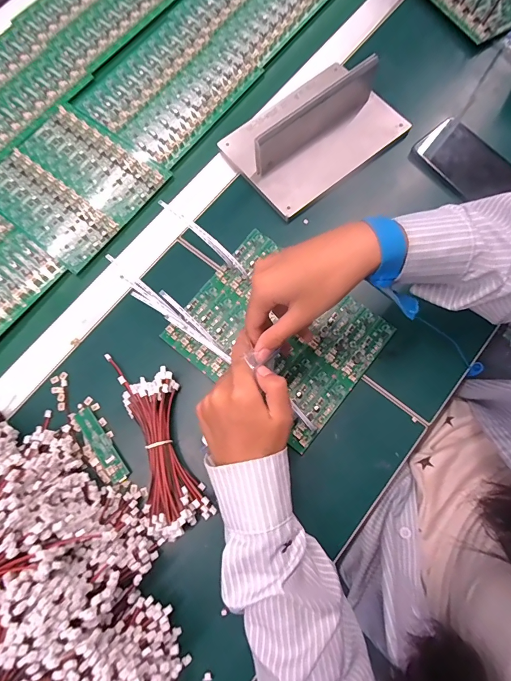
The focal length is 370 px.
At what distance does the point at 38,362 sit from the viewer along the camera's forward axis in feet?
1.365

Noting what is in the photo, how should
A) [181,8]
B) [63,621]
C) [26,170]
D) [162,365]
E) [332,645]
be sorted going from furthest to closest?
[181,8]
[26,170]
[162,365]
[332,645]
[63,621]

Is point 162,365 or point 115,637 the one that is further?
point 162,365

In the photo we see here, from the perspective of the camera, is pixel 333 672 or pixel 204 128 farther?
pixel 204 128

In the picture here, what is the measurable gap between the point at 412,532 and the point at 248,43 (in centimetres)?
65.3

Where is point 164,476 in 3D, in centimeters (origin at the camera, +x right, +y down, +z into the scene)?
(-8.8, 13.0, 35.6)

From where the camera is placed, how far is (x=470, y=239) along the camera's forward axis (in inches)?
10.87

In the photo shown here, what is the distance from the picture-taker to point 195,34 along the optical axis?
0.516 m

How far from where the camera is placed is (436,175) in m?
0.447

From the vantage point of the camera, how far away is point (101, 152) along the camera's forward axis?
1.572 ft

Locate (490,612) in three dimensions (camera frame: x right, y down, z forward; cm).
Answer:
(17.6, 20.4, 27.9)

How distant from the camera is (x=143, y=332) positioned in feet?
1.369

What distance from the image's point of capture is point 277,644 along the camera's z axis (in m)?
0.294

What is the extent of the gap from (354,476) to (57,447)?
29.9cm

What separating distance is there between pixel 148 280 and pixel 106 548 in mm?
271

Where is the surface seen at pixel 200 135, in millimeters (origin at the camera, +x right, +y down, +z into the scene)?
(-71, -266, 482)

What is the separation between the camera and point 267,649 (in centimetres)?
29.4

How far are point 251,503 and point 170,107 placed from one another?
19.35 inches

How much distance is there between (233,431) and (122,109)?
1.501ft

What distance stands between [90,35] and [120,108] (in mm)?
138

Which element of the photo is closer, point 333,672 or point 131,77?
point 333,672

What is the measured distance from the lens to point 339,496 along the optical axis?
1.208ft

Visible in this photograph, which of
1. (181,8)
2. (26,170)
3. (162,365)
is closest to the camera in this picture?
(162,365)
